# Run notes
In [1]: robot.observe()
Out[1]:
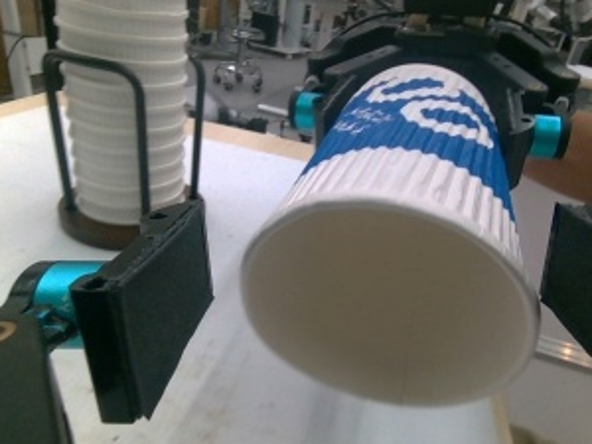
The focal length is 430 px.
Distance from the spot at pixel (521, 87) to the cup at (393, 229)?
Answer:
Straight line: 11.9 cm.
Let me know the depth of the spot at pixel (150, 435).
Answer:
Its depth is about 20.2 cm.
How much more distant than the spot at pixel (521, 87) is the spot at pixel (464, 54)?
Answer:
Roughly 3.4 cm farther from the camera.
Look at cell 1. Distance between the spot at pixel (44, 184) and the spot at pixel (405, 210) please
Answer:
I get 39.2 cm.
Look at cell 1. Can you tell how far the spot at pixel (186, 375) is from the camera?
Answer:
Its depth is about 23.2 cm.
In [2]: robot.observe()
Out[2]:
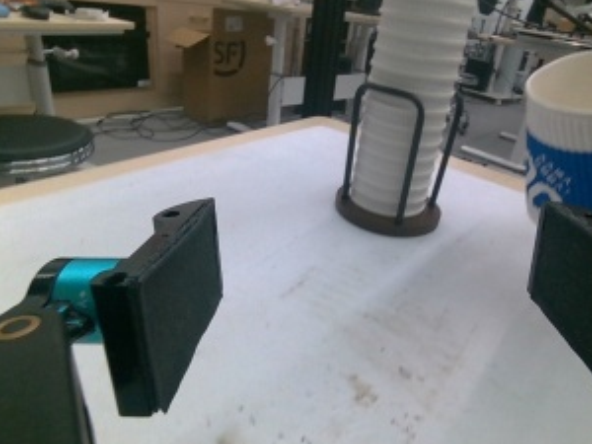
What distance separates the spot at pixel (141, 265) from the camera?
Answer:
Somewhere near 7.3 cm.
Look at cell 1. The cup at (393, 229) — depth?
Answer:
It's roughly 8.0 cm from the lens.
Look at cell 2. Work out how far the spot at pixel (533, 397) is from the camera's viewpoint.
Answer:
It's about 23.8 cm away.
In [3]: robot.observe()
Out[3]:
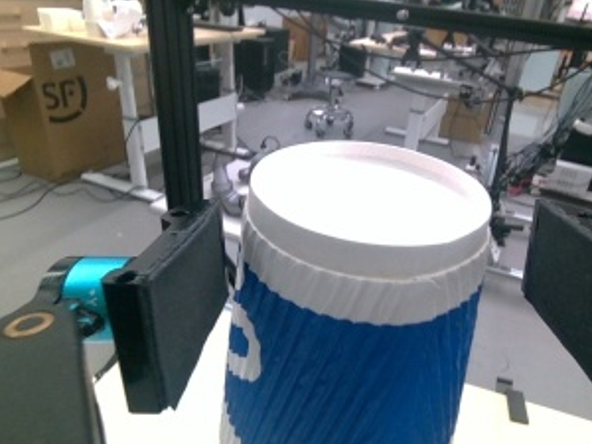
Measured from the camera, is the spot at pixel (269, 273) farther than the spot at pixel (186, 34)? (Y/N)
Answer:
N
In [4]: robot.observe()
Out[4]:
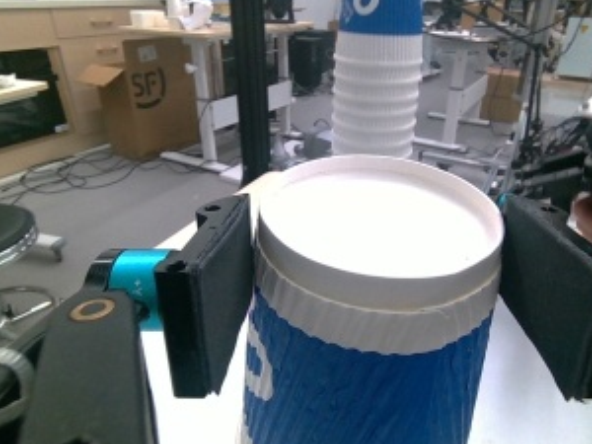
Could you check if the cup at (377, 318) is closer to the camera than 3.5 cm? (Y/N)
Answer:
N
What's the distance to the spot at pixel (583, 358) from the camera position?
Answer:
6.8 cm.
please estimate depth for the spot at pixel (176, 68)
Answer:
Its depth is about 257.0 cm.
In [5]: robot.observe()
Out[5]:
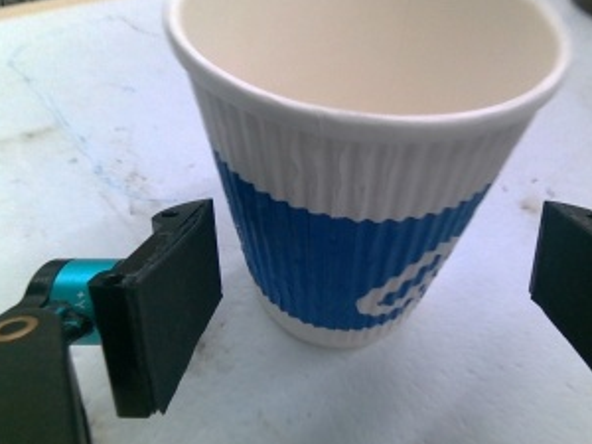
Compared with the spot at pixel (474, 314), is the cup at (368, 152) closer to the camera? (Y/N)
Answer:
Y
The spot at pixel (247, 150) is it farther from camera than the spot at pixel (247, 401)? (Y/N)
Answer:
N
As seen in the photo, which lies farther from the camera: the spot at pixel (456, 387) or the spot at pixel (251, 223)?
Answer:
Looks like the spot at pixel (456, 387).
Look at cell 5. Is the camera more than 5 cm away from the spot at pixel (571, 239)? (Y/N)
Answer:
Y
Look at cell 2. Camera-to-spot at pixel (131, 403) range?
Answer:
I'd estimate 7.4 cm.
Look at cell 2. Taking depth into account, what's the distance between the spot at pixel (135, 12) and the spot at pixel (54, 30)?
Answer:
~139.2 cm
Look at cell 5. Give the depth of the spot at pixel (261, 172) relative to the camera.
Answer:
The depth is 8.0 cm.
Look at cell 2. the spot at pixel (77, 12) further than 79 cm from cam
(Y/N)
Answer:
Y
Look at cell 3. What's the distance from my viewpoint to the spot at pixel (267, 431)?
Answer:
The depth is 10.3 cm.
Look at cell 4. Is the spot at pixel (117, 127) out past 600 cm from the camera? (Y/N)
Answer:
N
